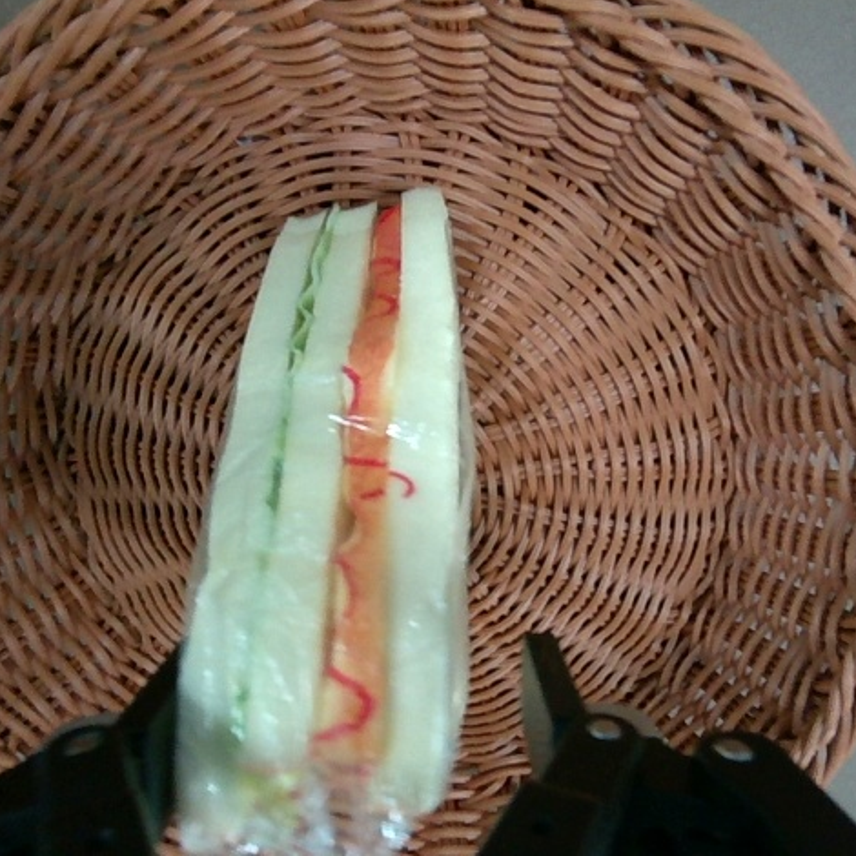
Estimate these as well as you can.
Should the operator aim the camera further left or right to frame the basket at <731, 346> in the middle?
right
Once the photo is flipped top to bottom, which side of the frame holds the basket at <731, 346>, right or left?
right
